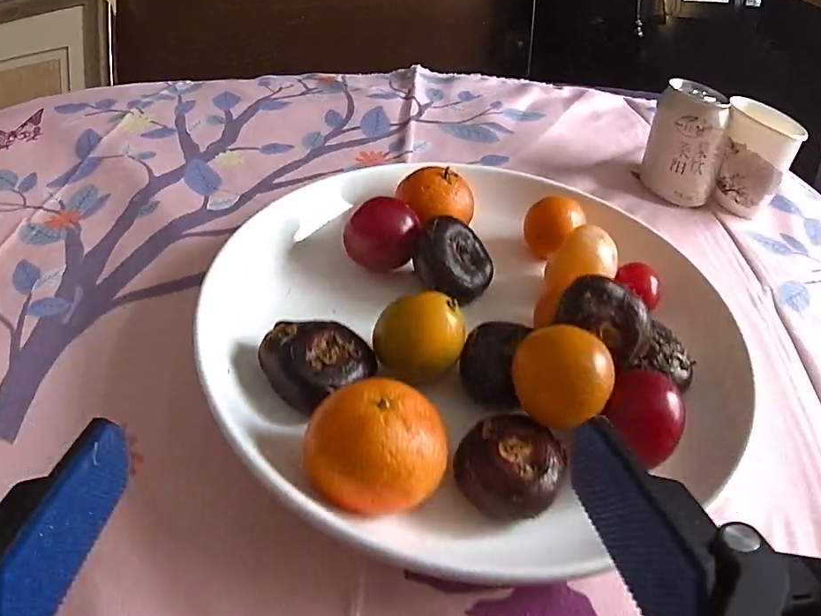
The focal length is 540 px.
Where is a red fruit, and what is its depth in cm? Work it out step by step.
Pixel: (381, 232)
Edges: (365, 267), (398, 200)
Apparent span = √((398 − 365)² + (267 − 200)²) = 75 px
Physical span ≈ 3.8 cm
Distance from the camera = focal length × physical span / apparent span = 540 × 3.8 / 75 = 27.4 cm
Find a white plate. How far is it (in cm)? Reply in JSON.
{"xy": [283, 268], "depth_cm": 27.4}
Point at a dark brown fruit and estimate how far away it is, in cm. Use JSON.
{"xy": [509, 463], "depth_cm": 17.0}
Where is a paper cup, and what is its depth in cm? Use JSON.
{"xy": [764, 140], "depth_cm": 31.5}
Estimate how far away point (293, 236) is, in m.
0.285
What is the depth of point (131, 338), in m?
0.253
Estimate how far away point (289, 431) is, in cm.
20.2
